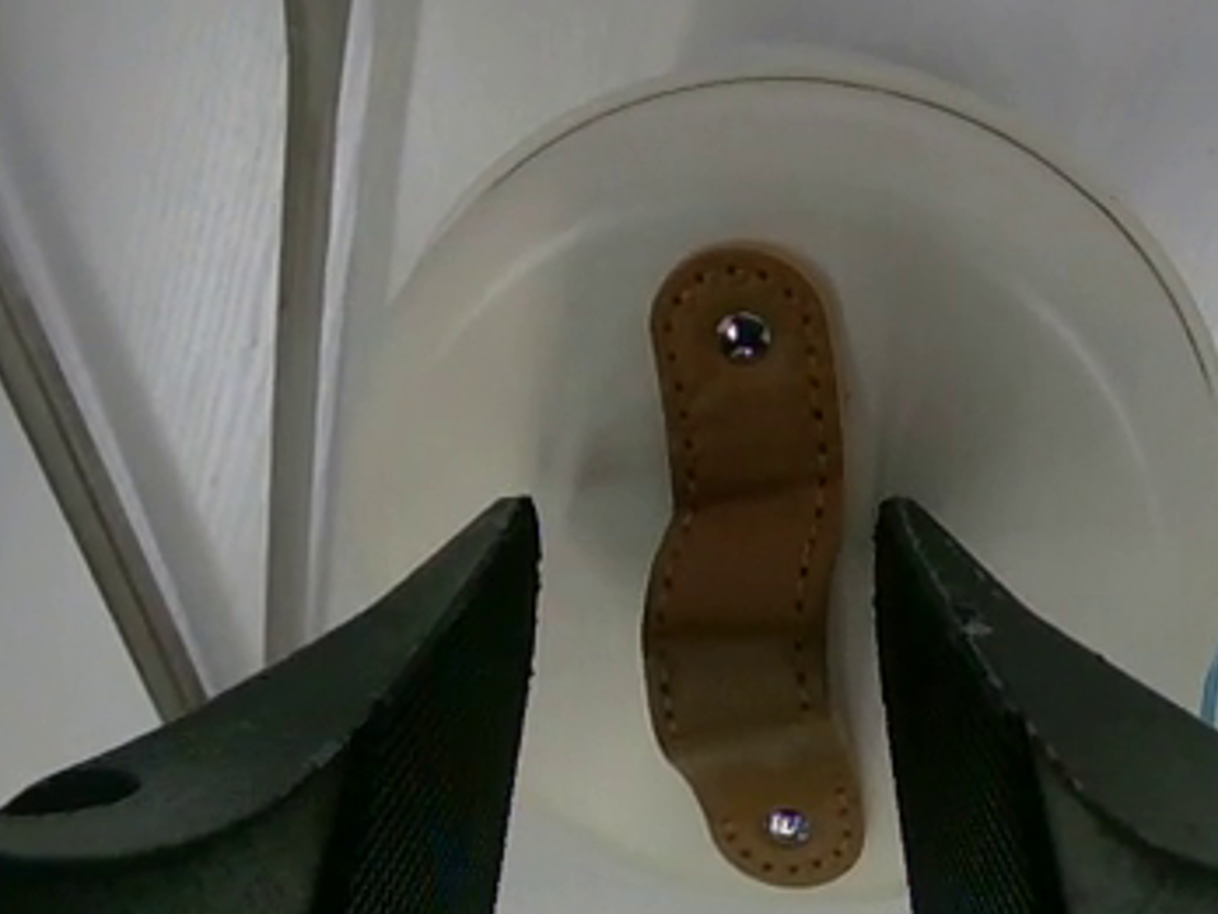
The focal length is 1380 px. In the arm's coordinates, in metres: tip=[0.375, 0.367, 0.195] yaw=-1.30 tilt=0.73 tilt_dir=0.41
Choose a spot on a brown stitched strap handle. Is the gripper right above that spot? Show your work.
Brown stitched strap handle: pixel (743, 323)
Where the gripper would land: (697, 513)
Error right in the image: about 0.005 m
Error up in the image: about 0.022 m
Image right, in the arm's axes = (cos(yaw), sin(yaw)) = (cos(-1.30), sin(-1.30)) = (0.267, -0.964)
Image up, in the arm's axes = (-sin(yaw), cos(yaw)) = (0.964, 0.267)
Move = error right * image right + error up * image up = 0.005 * (0.267, -0.964) + 0.022 * (0.964, 0.267) = (0.023, 0.001) m
Goal = tip + move = (0.375, 0.367) + (0.023, 0.001) = (0.398, 0.368) m
Distance to move = sqrt(0.023^2 + 0.001^2) = 0.023 m
Lined up (within 0.02 m)? 0.023 >= 0.02, so no
